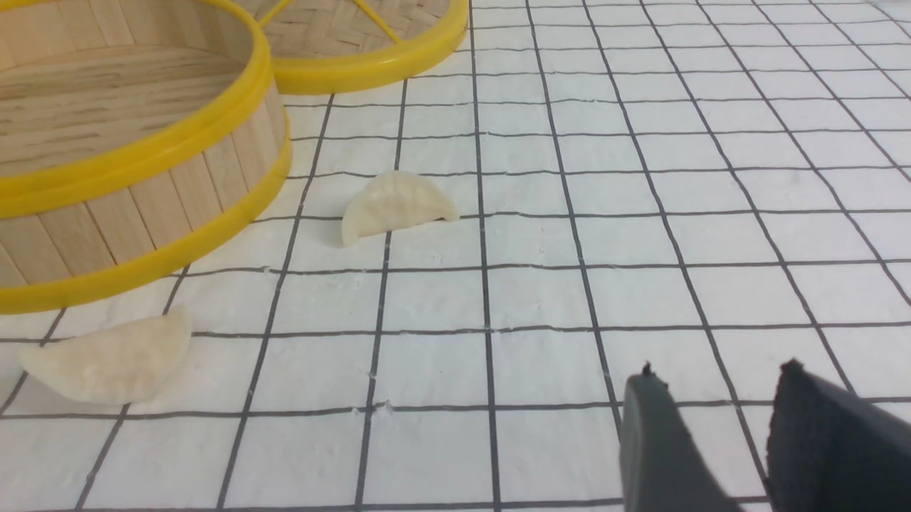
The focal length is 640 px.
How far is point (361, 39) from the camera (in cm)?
43.8
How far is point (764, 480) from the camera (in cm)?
22.8
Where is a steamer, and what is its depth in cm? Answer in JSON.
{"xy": [141, 178], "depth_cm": 27.7}
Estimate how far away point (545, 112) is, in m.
0.410
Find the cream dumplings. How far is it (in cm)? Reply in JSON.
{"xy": [110, 359], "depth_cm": 24.9}
